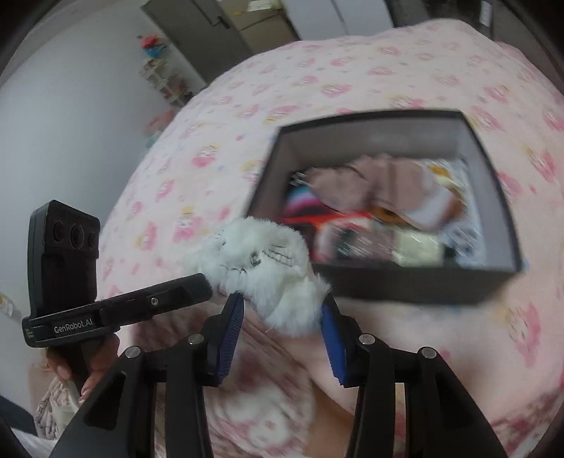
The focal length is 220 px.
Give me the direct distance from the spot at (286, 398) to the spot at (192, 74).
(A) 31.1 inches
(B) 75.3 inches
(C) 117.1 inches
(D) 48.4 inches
(C) 117.1 inches
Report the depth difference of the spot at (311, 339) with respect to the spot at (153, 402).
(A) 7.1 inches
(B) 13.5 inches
(A) 7.1 inches
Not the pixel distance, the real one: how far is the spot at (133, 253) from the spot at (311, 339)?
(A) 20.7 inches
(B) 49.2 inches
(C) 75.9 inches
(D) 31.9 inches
(A) 20.7 inches
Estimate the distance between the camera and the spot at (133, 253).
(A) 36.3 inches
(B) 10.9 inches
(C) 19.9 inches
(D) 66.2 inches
(C) 19.9 inches
